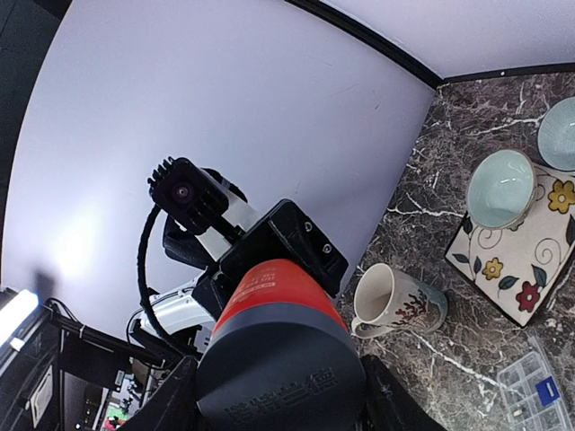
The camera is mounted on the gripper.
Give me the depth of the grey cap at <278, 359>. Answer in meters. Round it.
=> 0.08 meters
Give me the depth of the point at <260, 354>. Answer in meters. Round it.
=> 0.08 meters
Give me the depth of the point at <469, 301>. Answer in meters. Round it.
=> 0.40 meters
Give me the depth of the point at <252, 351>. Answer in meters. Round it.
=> 0.08 meters
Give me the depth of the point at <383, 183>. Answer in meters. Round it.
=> 0.75 meters
